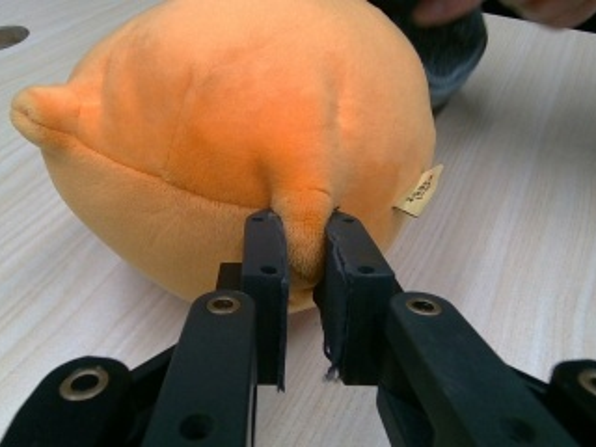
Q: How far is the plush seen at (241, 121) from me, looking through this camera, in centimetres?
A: roughly 9.8 cm
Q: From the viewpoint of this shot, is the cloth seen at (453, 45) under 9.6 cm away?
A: no
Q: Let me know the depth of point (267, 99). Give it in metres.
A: roughly 0.109 m
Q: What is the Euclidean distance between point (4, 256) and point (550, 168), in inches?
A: roughly 11.1 in
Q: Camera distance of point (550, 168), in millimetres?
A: roughly 231 mm
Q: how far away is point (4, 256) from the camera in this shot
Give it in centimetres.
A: roughly 17.5 cm
